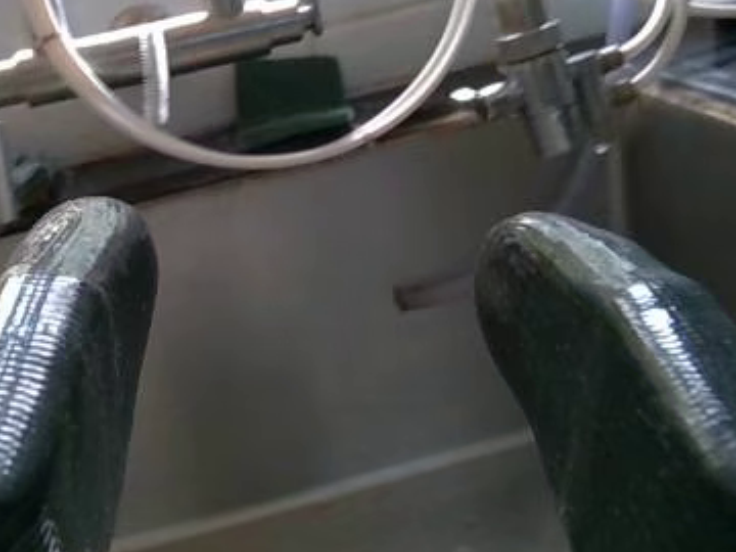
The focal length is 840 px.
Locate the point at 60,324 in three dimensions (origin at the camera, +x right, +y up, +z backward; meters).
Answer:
(-0.026, -0.004, -0.066)

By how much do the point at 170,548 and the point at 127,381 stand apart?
1.526 feet

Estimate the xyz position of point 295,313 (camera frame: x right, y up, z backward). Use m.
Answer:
(-0.043, -0.021, -0.483)

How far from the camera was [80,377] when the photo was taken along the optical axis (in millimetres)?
65

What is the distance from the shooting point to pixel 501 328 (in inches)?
4.05

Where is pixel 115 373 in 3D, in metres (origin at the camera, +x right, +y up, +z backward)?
(-0.025, -0.010, -0.080)

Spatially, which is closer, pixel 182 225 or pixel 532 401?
pixel 532 401

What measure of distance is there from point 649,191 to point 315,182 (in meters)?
0.179

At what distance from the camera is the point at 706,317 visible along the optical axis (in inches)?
2.88

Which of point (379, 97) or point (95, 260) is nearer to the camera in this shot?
point (95, 260)

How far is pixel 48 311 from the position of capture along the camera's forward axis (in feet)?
0.220

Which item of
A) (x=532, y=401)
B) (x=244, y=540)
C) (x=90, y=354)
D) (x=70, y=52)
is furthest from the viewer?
(x=244, y=540)

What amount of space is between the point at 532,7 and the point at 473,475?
319 mm

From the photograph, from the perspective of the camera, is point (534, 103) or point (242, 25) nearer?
point (534, 103)

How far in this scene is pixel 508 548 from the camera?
1.614ft

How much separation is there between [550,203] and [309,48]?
168 millimetres

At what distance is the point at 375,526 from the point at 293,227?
0.629 ft

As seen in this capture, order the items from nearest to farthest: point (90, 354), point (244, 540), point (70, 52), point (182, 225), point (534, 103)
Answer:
1. point (90, 354)
2. point (534, 103)
3. point (70, 52)
4. point (182, 225)
5. point (244, 540)

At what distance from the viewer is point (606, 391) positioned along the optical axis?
0.076m

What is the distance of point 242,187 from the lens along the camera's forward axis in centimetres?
44.0

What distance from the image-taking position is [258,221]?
1.485 feet

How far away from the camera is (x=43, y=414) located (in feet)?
0.194

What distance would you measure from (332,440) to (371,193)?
0.536 ft
